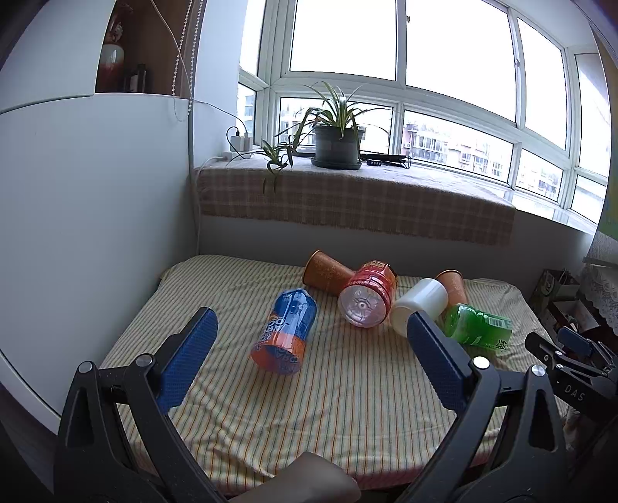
The spot at pixel (269, 438) sits 193mm from the camera.
Behind the spot at pixel (457, 196), at a greater camera distance, sits the spot at pixel (312, 76), by 515mm.
Compared with the spot at pixel (168, 350), the spot at pixel (334, 321) is farther from the lens by 303mm.
